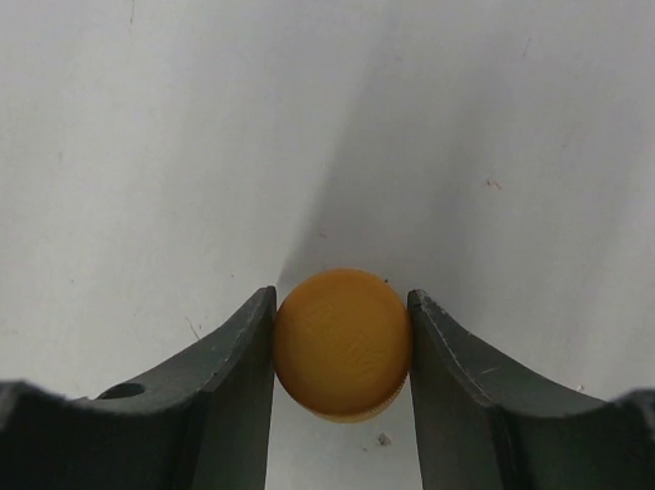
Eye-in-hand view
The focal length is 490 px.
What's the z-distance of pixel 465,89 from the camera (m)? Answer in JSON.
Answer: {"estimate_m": 0.151}
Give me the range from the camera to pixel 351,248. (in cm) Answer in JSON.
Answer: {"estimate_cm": 15.9}
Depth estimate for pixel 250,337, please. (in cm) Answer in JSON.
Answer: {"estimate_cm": 10.7}
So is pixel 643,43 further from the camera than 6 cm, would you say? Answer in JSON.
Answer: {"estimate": true}
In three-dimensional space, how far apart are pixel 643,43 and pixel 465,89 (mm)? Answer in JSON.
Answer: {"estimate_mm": 53}
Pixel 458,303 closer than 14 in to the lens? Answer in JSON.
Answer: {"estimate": true}
